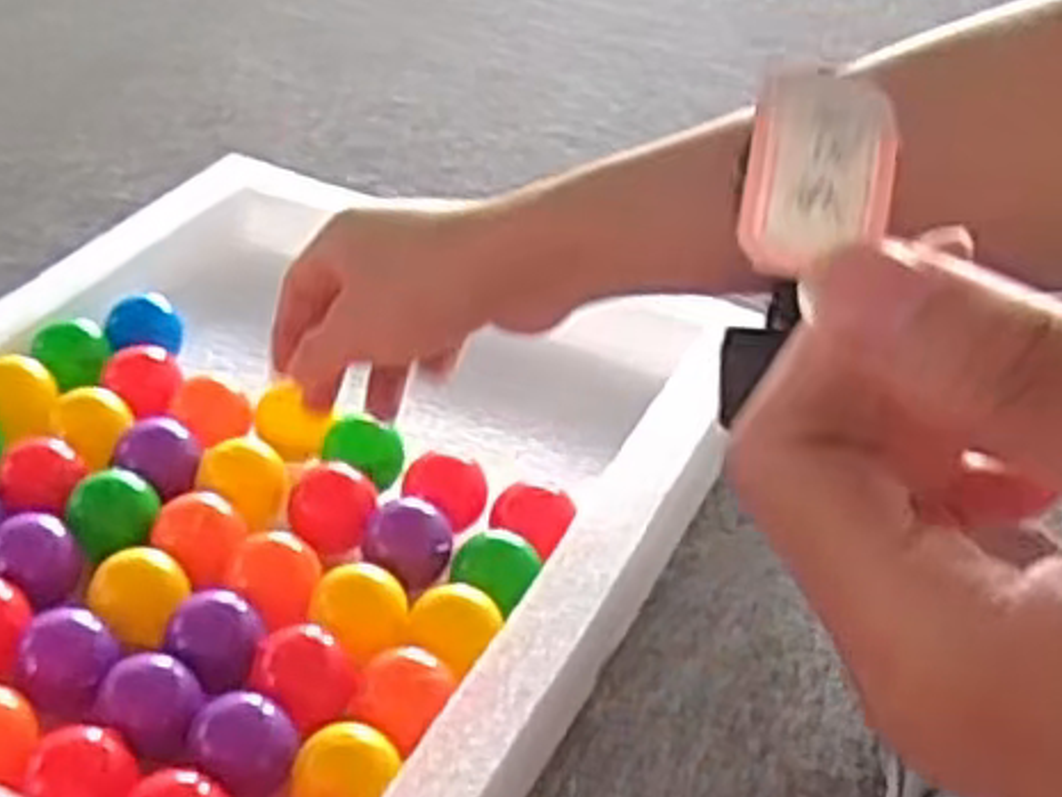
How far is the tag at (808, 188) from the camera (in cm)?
18.1
